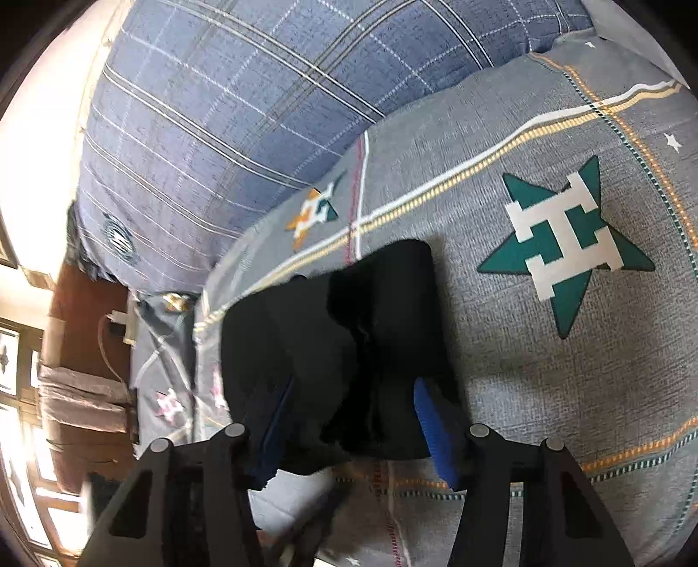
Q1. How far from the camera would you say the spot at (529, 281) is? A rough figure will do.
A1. 0.12 meters

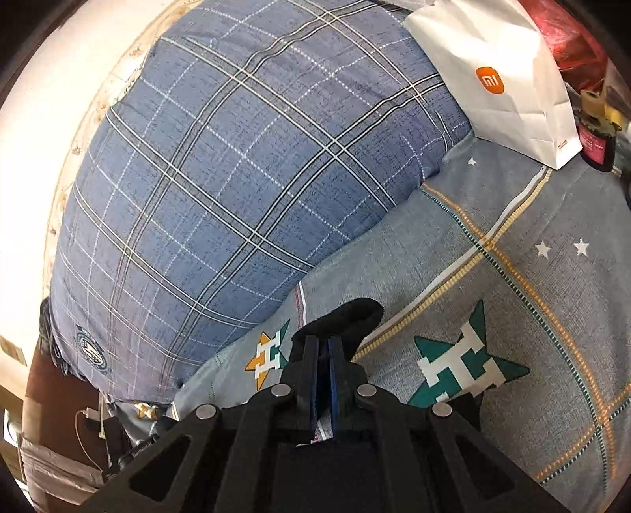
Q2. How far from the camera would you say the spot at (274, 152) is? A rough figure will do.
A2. 0.26 meters

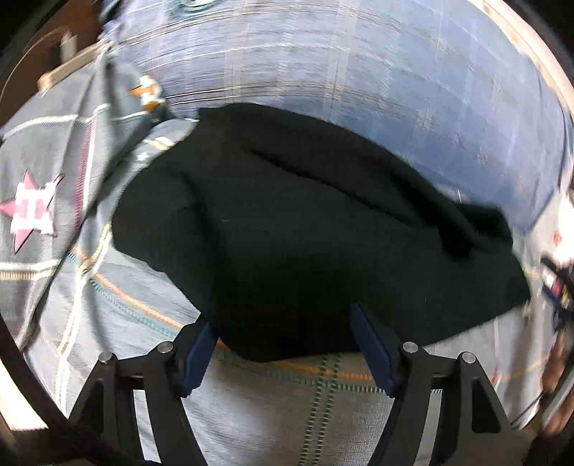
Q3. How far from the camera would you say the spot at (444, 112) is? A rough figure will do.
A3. 0.27 meters

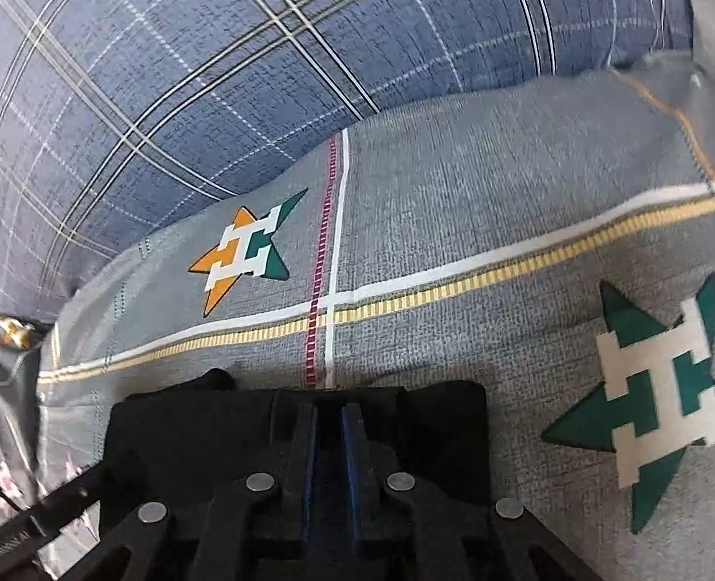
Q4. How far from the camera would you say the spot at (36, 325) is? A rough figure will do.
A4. 0.41 meters

